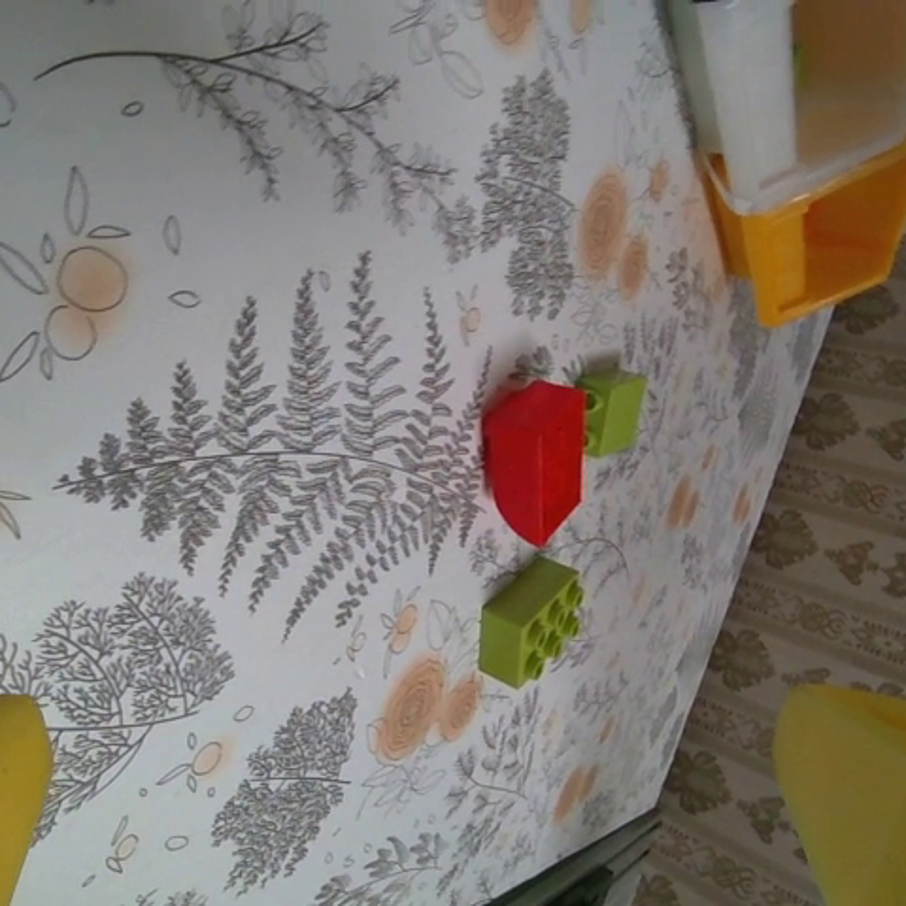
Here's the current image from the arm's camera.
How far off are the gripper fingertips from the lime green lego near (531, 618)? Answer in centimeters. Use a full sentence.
The lime green lego near (531, 618) is located 19.8 cm from the end effector's fingertips.

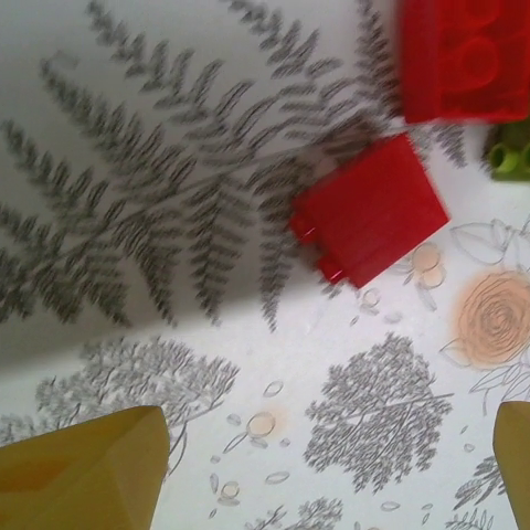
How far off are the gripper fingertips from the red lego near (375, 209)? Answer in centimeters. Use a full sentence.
The red lego near (375, 209) is located 6.2 cm from the end effector's fingertips.

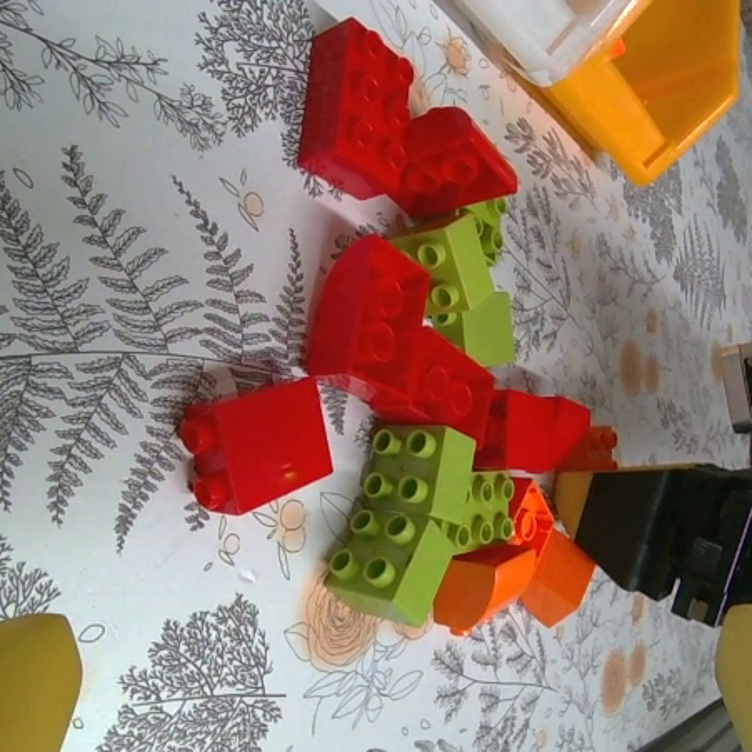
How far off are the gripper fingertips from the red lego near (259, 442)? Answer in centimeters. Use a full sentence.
The red lego near (259, 442) is located 10.0 cm from the end effector's fingertips.

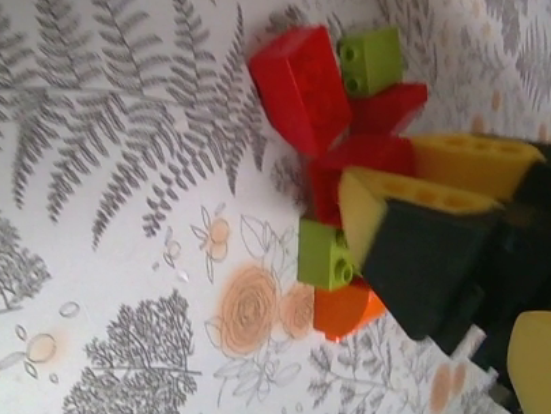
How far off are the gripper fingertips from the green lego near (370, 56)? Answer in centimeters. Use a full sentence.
The green lego near (370, 56) is located 20.7 cm from the end effector's fingertips.

